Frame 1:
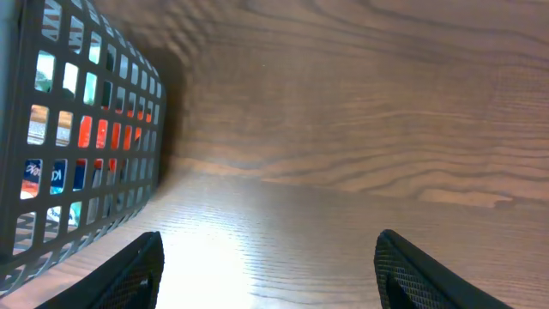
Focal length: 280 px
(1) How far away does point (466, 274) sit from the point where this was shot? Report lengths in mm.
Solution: roughly 377 millimeters
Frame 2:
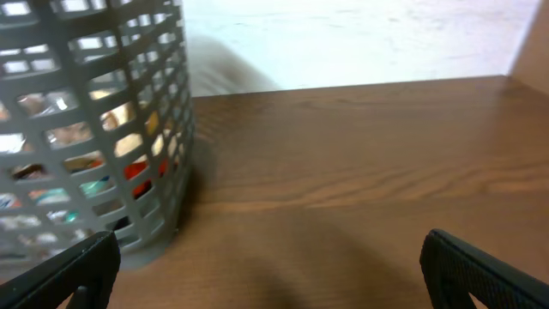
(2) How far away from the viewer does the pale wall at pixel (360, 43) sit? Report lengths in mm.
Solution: roughly 575 millimeters
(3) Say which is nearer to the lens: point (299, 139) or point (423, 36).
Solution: point (299, 139)
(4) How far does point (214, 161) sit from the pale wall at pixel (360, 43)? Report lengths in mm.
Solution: roughly 394 millimeters
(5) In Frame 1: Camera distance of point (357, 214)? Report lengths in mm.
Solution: roughly 393 millimeters
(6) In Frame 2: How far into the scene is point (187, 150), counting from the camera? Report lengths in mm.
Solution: roughly 361 millimeters
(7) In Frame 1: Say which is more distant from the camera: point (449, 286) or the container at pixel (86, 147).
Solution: the container at pixel (86, 147)
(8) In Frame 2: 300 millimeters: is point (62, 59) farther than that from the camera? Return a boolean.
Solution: false
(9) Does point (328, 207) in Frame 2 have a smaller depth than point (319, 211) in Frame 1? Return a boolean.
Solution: true
